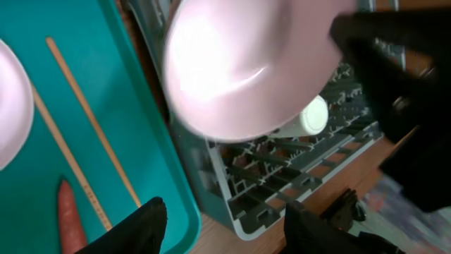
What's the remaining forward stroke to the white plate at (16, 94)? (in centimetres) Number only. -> 15.1
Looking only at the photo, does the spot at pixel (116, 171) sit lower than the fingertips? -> no
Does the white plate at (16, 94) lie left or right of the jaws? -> left
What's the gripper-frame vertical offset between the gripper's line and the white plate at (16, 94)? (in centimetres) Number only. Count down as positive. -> -0.1
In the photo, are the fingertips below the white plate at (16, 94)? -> yes
